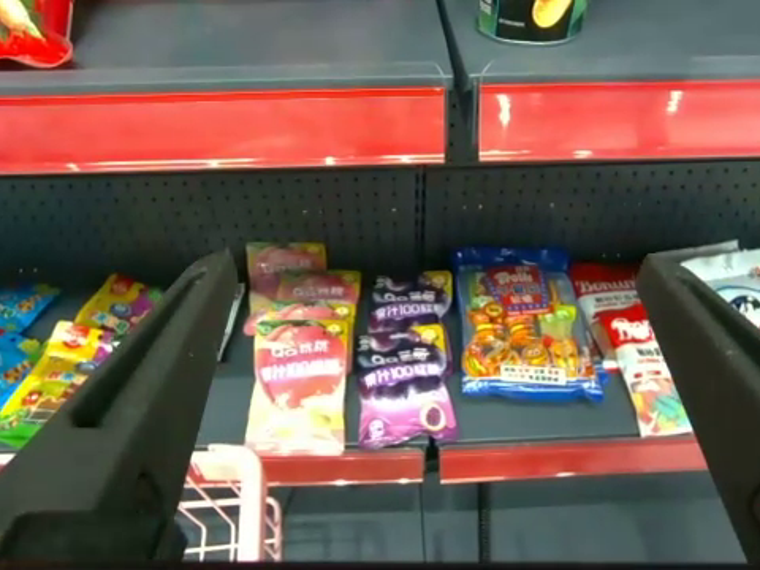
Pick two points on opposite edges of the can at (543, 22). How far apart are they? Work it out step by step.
Physical size ~ 6.3 cm
Opposite edges: (477, 22), (581, 22)
Size in pixels = 581 - 477 = 104 px
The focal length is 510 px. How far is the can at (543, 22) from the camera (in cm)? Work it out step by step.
Distance from the camera = focal length * physical size / size in pixels = 510 * 6.3 / 104 = 30.9 cm
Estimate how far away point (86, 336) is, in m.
0.67
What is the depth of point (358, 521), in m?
0.93
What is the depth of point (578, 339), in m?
0.64
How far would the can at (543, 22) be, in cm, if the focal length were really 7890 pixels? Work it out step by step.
Distance from the camera = focal length * physical size / size in pixels = 7890 * 6.3 / 104 = 478.0 cm
